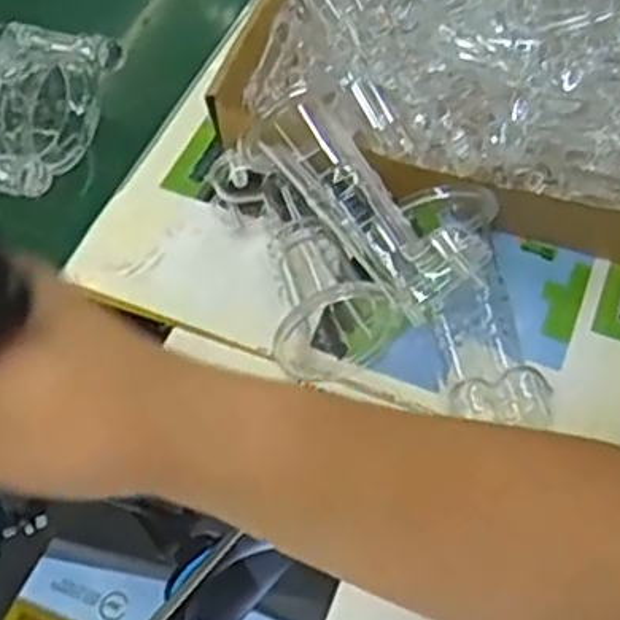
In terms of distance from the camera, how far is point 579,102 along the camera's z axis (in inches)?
19.67

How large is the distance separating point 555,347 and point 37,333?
12.79 inches

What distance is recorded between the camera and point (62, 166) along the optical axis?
580 mm

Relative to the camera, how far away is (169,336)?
0.523 m

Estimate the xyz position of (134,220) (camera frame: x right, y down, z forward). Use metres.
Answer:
(-0.107, -0.056, 0.561)

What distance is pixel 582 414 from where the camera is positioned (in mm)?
487

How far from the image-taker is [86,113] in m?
0.608

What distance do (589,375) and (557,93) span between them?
160mm

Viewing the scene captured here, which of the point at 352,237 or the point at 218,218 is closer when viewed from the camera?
the point at 352,237

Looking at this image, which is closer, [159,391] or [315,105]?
[159,391]

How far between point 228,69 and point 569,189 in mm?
218

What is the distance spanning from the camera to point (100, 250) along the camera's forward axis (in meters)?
0.549

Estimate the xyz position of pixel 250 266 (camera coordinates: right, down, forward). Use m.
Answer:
(-0.035, -0.026, 0.538)

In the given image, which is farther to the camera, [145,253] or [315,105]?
[145,253]

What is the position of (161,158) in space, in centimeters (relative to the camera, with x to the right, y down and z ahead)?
(-9.5, -9.8, 58.0)

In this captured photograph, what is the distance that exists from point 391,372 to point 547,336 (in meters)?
0.090

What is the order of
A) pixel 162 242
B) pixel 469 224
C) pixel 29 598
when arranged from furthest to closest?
pixel 162 242, pixel 469 224, pixel 29 598

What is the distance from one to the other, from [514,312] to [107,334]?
278 mm

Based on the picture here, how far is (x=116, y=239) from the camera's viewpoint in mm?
554

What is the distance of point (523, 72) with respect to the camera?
50.3cm

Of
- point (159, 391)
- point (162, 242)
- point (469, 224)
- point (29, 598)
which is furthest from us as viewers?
point (162, 242)

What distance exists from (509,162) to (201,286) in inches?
7.57

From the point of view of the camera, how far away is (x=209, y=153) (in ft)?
1.923
